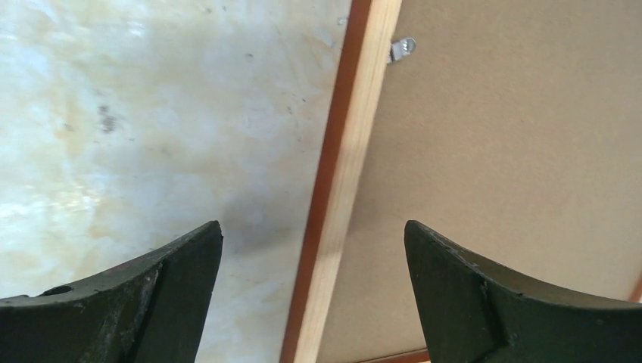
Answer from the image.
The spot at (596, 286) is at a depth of 0.329m.
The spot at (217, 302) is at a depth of 0.167m.
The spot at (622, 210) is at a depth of 0.303m.
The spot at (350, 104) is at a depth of 0.147m.
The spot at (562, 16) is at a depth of 0.199m.
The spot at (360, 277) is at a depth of 0.199m.
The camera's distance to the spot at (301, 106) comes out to 0.153m.
